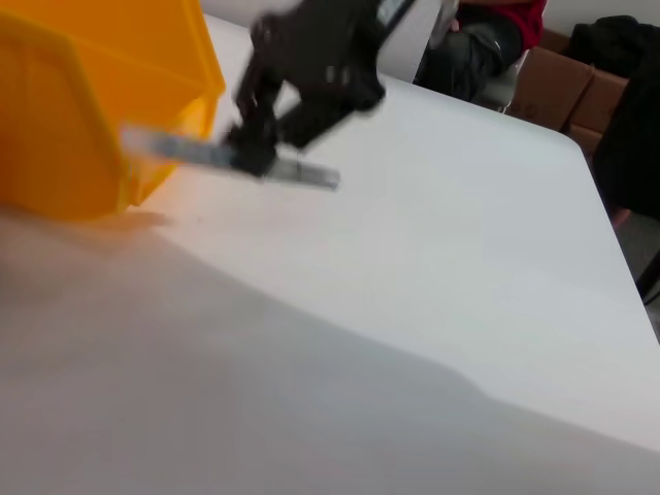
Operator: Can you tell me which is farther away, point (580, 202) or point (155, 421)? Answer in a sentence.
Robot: Checking point (580, 202) against point (155, 421), the farther from the camera turns out to be point (580, 202).
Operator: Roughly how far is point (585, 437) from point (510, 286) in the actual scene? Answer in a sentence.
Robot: The vector from point (585, 437) to point (510, 286) has a length of 12.4 cm.
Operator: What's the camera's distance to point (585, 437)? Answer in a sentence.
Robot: From where the picture was taken, point (585, 437) is about 34.6 cm away.
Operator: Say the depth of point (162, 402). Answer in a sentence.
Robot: From the lens, point (162, 402) is about 28.9 cm away.
